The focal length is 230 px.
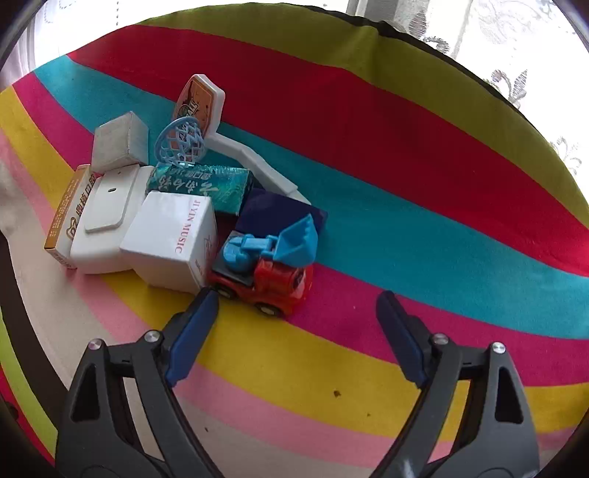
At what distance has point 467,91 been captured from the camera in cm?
10.0

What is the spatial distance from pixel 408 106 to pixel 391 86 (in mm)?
17

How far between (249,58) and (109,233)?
0.150m

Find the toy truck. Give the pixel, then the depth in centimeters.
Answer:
(269,268), 10.1 centimeters

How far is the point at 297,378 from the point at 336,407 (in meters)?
0.026

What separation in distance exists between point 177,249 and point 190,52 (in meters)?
0.160

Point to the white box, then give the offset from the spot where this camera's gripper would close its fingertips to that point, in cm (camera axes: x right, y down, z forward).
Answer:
(173, 243), offset (-5.7, -3.1, -3.8)

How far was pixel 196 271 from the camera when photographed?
0.326ft

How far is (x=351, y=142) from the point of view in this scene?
13.6 cm

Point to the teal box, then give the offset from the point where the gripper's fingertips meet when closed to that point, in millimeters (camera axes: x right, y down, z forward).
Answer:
(199,188), offset (-59, -61, -6)

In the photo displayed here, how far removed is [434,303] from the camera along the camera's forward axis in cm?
12.1

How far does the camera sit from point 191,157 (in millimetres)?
127

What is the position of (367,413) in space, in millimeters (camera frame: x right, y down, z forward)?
(37, 98, 87)

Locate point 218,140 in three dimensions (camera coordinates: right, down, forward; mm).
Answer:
(-49, -55, 127)

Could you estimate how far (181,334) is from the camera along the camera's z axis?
0.071 meters

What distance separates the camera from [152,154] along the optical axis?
0.486 ft

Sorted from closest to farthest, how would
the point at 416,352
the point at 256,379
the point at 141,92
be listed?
the point at 416,352, the point at 256,379, the point at 141,92

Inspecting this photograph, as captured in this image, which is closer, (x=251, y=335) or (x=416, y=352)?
(x=416, y=352)

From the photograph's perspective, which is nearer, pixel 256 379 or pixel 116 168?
pixel 256 379

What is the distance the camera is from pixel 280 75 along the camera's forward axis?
127 millimetres
